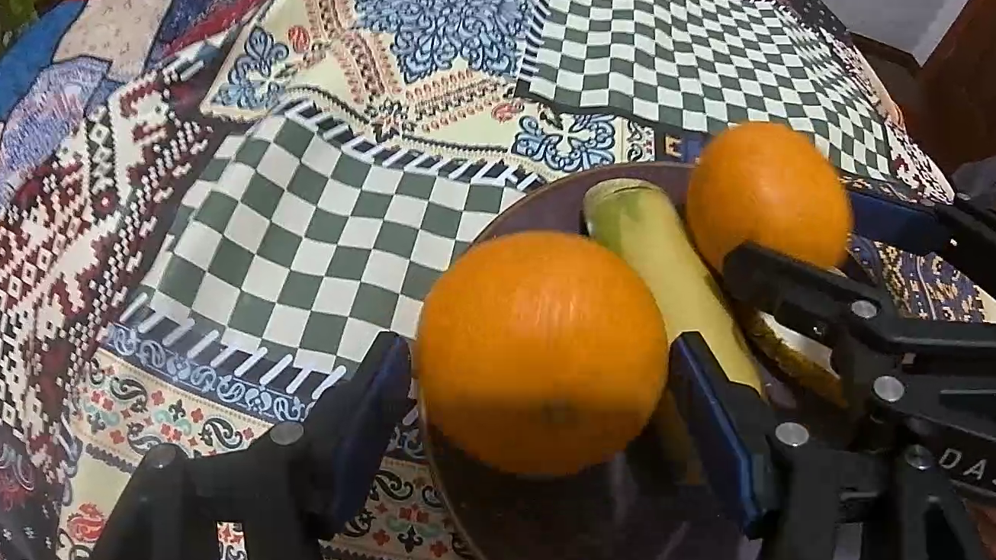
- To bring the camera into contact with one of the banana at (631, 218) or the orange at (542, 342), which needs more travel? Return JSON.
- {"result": "the banana"}
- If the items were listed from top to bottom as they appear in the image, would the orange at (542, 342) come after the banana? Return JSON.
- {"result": "yes"}
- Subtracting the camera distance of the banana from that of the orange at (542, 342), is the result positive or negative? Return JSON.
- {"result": "negative"}
